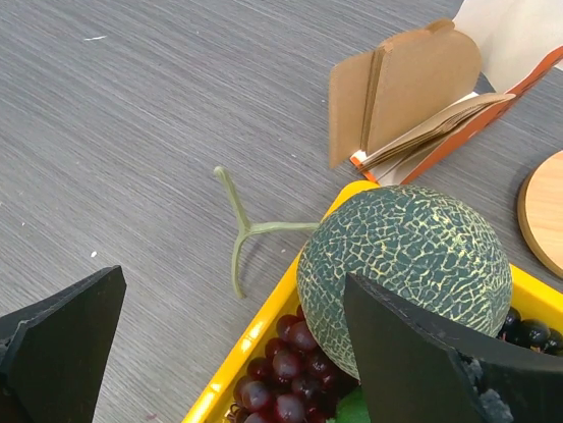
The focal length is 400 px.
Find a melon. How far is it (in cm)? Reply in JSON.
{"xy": [405, 264], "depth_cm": 19.1}
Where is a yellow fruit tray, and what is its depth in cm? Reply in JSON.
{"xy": [217, 398], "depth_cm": 26.3}
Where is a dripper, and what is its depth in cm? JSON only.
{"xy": [544, 207], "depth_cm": 31.0}
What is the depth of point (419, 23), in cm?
39.5
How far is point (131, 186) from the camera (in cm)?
37.8
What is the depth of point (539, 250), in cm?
30.6
